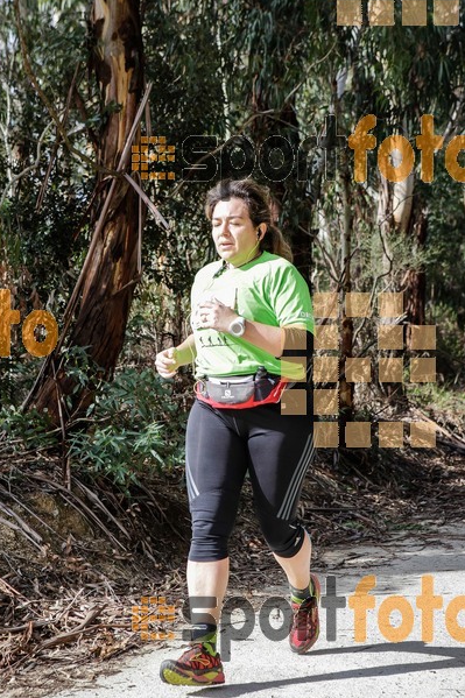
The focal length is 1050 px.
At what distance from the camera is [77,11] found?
9.21 m

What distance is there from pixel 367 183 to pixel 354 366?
2024 millimetres

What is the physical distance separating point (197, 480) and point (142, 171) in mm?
3369

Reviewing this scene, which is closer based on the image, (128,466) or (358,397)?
(128,466)

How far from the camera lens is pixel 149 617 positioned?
4827 millimetres

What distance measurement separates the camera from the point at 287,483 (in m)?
4.06

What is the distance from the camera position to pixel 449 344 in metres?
18.9

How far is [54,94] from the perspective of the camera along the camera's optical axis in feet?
26.2

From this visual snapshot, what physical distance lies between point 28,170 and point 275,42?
2.80 meters

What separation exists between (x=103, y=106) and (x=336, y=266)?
3.16 meters

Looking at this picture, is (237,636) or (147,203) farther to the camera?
(147,203)

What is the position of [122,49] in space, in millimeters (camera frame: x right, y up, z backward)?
(-735, 2009, -6982)

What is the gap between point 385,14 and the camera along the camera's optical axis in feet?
29.5

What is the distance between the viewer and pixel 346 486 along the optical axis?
28.1ft

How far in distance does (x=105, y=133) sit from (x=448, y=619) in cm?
383

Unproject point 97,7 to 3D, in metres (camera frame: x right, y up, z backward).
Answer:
(-0.92, 2.33, -7.09)

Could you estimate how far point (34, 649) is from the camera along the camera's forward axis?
4.32 metres

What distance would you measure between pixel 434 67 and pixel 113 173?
13.6ft

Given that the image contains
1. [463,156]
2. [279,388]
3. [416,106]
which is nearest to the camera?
[279,388]

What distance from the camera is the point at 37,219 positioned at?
23.4ft

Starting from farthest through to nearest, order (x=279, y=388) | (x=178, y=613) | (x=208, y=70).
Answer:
(x=208, y=70)
(x=178, y=613)
(x=279, y=388)

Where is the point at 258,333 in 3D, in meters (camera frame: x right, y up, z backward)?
(0.09, 0.06, -3.84)
